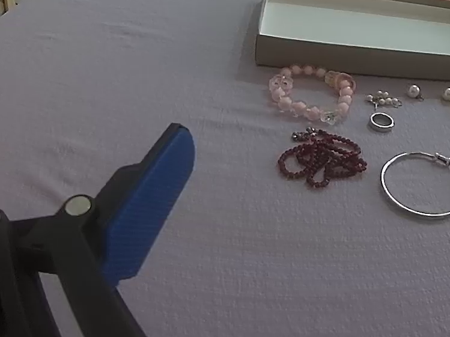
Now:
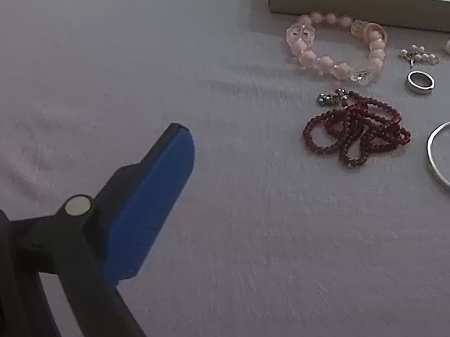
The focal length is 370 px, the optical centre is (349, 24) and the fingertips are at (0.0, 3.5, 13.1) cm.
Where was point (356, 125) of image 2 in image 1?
[321, 156]
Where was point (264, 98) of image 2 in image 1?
[246, 133]
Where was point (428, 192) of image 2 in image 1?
[379, 209]
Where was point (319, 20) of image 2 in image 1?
[297, 71]
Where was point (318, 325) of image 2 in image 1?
[280, 305]
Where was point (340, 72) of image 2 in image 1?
[312, 115]
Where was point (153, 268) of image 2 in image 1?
[151, 266]
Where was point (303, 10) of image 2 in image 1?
[284, 63]
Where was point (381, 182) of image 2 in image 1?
[339, 200]
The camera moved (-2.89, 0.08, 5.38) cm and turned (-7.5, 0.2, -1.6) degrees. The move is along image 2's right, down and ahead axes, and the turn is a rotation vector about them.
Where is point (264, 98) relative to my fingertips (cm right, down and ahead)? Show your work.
Same point in image 1: (246, 133)
Lens distortion: too large to triangulate
Depth ≈ 23.0 cm
Right of the camera ≈ -5.5 cm
Down from the camera ≈ 4.8 cm
Offset = (right, down, depth) - fingertips = (-5.5, 4.8, 23.0) - (0.0, 3.5, 13.1) = (-5.5, 1.3, 9.9) cm
If I closed now, would that point be between the fingertips? no
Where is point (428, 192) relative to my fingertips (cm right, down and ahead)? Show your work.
Same point in image 1: (379, 209)
Lens distortion: too large to triangulate
Depth ≈ 19.1 cm
Right of the camera ≈ 4.5 cm
Down from the camera ≈ 9.5 cm
Offset = (right, down, depth) - fingertips = (4.5, 9.5, 19.1) - (0.0, 3.5, 13.1) = (4.5, 6.0, 6.0) cm
If I closed now, would that point be between the fingertips? no
